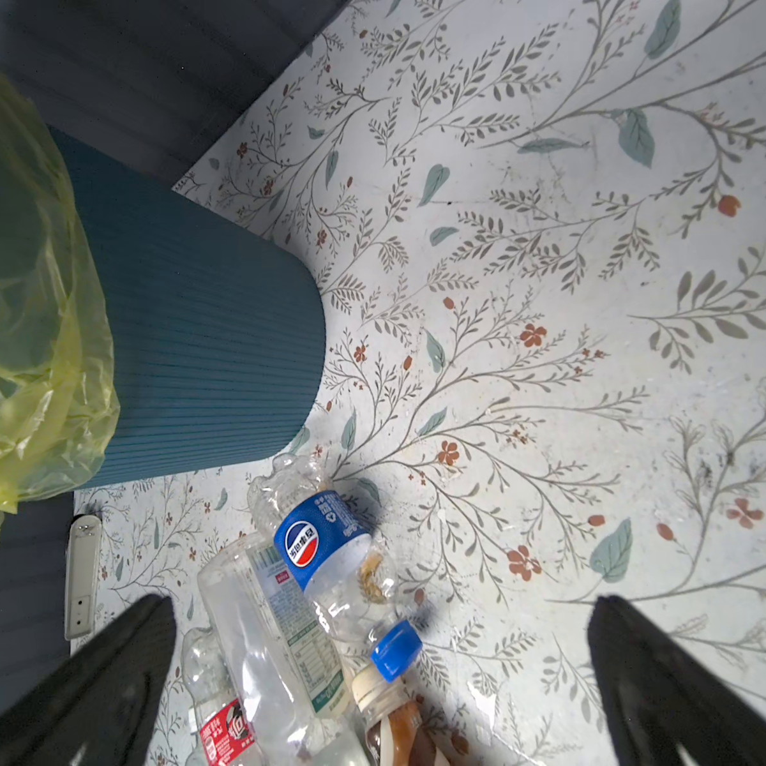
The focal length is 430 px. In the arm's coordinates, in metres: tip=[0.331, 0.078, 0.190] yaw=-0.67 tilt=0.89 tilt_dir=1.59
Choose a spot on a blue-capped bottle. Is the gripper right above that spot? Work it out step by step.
Blue-capped bottle: pixel (343, 567)
Going straight down, the gripper lands at: (581, 521)
Gap right in the picture ≈ -0.142 m
Gap up in the picture ≈ -0.035 m
Picture right, in the arm's axes = (cos(yaw), sin(yaw)) = (cos(-0.67), sin(-0.67)) = (0.784, -0.621)
Picture up, in the arm's axes = (-sin(yaw), cos(yaw)) = (0.621, 0.784)
Move = gap right × picture right + gap up × picture up = -0.142 × (0.784, -0.621) + (-0.035) × (0.621, 0.784) = (-0.133, 0.061) m
Goal = tip + move = (0.331, 0.078) + (-0.133, 0.061) = (0.198, 0.139) m
Length of the move = √((-0.133)² + 0.061²) = 0.146 m
Lined up (within 0.02 m)? 0.146 ≥ 0.02, so no
